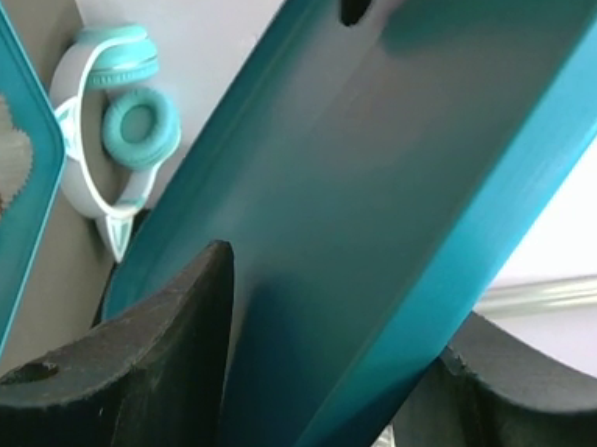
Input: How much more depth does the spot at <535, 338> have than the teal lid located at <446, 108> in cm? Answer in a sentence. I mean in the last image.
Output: The spot at <535, 338> sits 75.4cm further back.
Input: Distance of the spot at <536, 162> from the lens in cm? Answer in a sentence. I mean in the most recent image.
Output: I'd estimate 8.6cm.
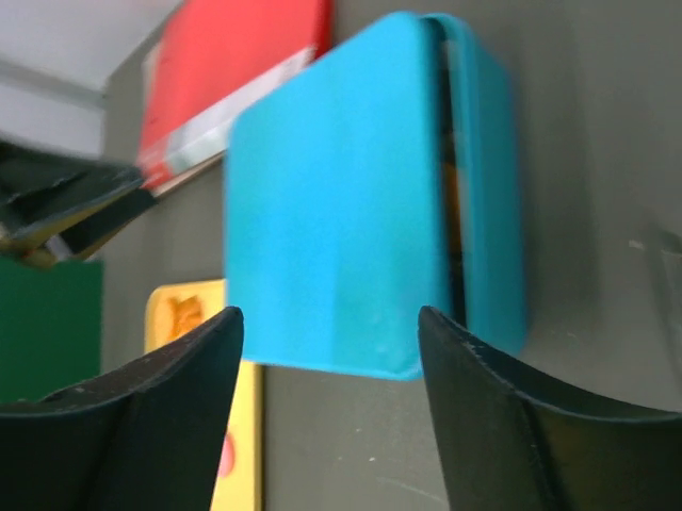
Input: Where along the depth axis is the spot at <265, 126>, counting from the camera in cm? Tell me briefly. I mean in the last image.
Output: Somewhere near 28.8cm.
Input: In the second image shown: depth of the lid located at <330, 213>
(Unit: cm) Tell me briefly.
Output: About 23.4cm from the camera.
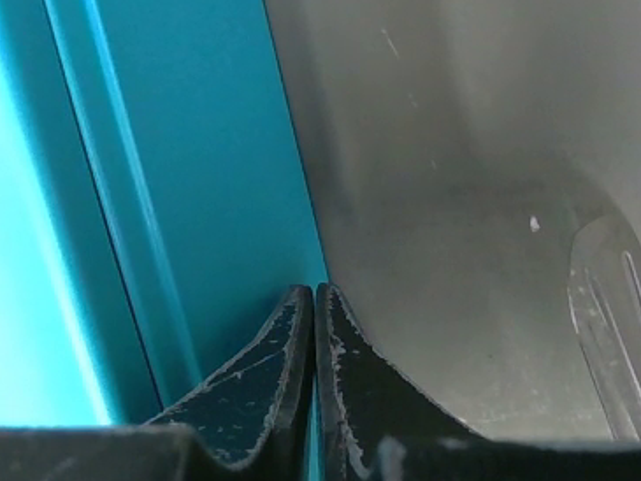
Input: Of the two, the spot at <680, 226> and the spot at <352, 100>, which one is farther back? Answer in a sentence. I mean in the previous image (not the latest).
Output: The spot at <352, 100> is deeper.
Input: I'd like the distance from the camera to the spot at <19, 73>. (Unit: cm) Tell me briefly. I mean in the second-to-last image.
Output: Estimated at 69.6cm.
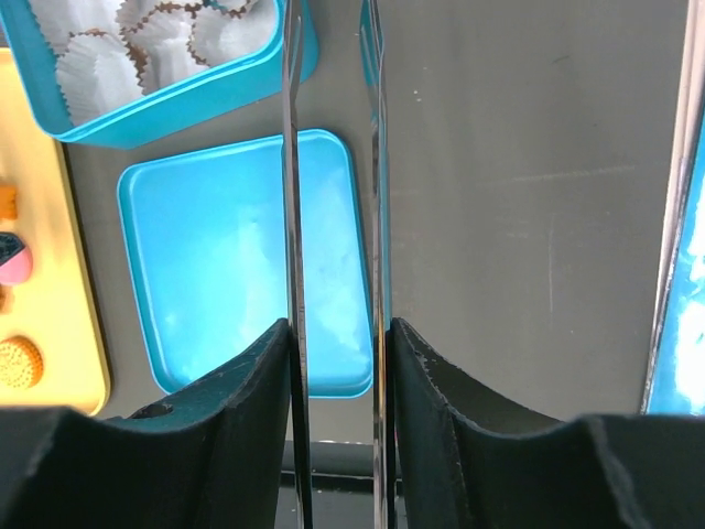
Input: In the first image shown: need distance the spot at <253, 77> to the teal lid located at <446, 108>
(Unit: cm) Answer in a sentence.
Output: It comes to 13.0cm.
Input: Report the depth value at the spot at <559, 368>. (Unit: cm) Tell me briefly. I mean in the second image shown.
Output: Approximately 20.9cm.
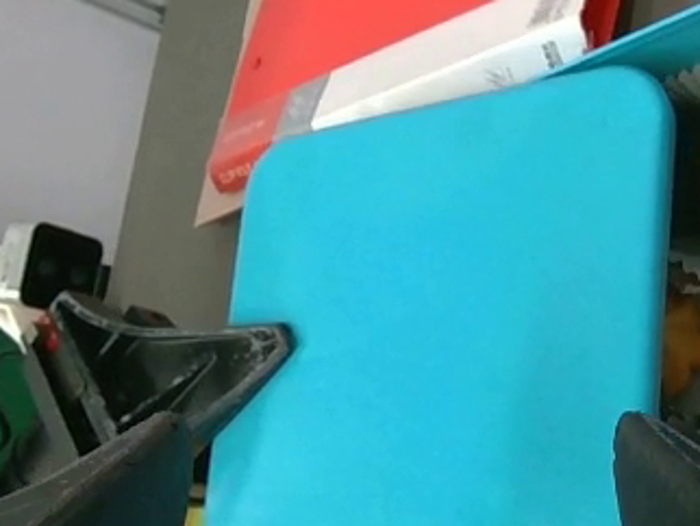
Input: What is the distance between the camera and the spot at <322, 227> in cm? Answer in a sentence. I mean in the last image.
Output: The spot at <322, 227> sits about 34.0cm away.
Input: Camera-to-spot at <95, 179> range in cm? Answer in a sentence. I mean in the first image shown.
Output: The spot at <95, 179> sits about 61.3cm away.
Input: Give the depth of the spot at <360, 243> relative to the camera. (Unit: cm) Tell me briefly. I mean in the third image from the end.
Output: Roughly 16.2cm from the viewpoint.
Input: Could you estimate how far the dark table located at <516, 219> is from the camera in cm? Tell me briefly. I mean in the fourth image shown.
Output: 26.6cm from the camera.
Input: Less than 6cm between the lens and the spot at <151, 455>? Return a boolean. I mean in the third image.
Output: true
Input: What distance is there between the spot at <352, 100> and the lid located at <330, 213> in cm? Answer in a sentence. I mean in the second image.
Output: It's about 6.3cm.
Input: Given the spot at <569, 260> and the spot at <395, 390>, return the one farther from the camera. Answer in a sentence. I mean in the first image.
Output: The spot at <569, 260> lies farther out.
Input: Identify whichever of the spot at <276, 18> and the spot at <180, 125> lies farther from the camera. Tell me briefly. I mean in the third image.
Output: Looks like the spot at <276, 18>.
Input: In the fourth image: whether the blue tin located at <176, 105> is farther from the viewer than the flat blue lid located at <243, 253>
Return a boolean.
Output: false
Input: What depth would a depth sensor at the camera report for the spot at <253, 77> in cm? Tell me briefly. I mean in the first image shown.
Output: Depth: 22.5cm.
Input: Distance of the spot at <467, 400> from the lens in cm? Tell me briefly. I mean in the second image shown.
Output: About 9.5cm from the camera.
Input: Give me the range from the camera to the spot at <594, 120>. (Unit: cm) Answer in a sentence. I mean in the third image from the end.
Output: It's roughly 12.9cm from the lens.
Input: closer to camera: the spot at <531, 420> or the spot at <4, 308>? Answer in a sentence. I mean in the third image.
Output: The closer one is the spot at <4, 308>.
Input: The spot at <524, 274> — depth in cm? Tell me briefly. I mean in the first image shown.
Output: About 85.9cm.
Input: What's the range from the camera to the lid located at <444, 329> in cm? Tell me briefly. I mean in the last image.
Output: Somewhere near 28.3cm.
